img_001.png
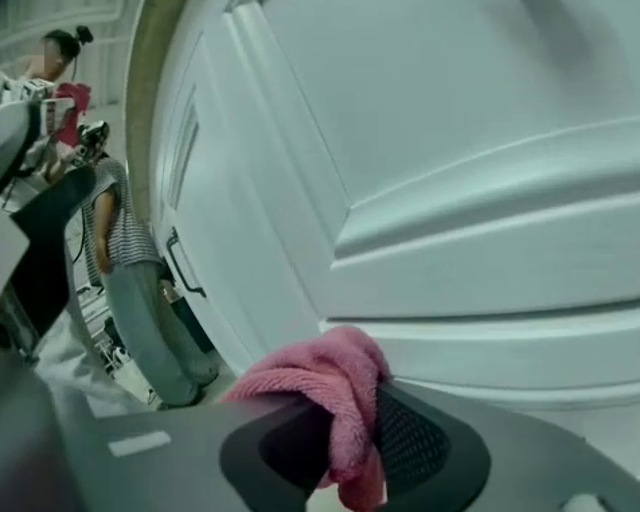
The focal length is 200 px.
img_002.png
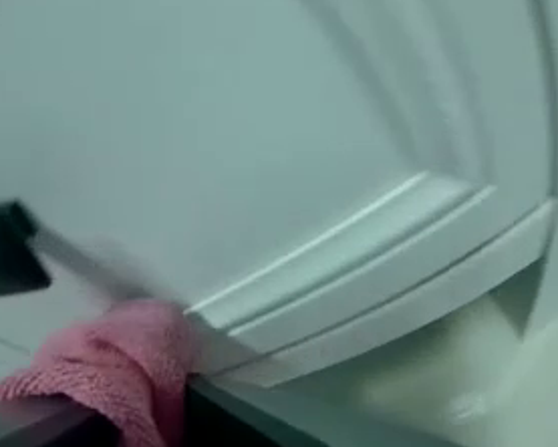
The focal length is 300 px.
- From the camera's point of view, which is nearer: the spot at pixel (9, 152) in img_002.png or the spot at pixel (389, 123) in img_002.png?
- I'd say the spot at pixel (9, 152) in img_002.png.
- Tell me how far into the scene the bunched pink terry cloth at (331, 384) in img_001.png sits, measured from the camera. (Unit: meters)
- Roughly 0.08 meters.
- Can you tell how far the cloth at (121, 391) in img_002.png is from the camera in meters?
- Its depth is about 0.07 meters.
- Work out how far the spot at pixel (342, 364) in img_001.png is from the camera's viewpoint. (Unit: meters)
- Estimated at 0.09 meters.
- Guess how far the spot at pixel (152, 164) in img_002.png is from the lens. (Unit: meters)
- Close to 0.08 meters.
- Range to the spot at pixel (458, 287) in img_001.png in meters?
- The spot at pixel (458, 287) in img_001.png sits about 0.06 meters away.
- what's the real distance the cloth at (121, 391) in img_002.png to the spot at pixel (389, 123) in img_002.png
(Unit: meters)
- My estimate is 0.11 meters.
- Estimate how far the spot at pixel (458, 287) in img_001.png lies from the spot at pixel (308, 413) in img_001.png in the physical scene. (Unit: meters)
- About 0.07 meters.
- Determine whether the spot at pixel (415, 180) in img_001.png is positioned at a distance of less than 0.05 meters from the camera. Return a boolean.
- False
